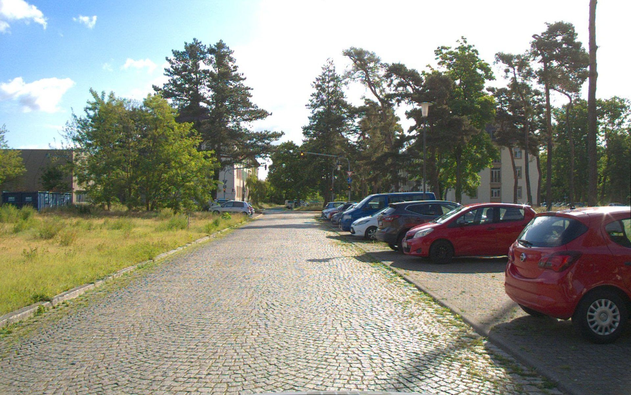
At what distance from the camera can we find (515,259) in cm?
722

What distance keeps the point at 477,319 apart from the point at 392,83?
45.0 metres

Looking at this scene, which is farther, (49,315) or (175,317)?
(49,315)

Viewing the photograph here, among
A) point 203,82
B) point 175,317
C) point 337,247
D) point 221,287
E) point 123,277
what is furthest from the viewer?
point 203,82

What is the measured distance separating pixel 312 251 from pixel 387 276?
16.6 ft

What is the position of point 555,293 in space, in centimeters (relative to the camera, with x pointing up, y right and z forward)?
(-108, 271, 612)

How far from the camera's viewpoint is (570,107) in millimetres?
70599

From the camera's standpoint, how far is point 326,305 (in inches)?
308

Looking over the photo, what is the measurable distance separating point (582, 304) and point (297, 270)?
712cm

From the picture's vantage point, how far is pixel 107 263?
1223 cm

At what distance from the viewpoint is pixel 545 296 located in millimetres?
6287

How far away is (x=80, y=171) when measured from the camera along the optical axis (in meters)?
44.6

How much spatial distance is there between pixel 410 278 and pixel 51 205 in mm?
37081

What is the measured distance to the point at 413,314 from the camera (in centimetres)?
747

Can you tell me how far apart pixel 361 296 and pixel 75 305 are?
4.62m

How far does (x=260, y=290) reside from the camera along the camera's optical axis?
29.8ft

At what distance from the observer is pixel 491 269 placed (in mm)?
12486

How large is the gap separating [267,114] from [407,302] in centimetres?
6304

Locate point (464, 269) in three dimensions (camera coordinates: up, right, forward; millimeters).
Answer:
(-1695, 3414, 12582)

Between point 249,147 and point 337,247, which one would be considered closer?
point 337,247

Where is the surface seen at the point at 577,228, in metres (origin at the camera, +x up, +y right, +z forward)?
(-0.39, 3.07, 6.33)

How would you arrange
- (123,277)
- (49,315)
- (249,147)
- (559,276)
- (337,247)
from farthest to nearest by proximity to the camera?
(249,147)
(337,247)
(123,277)
(49,315)
(559,276)

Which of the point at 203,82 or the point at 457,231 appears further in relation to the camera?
the point at 203,82
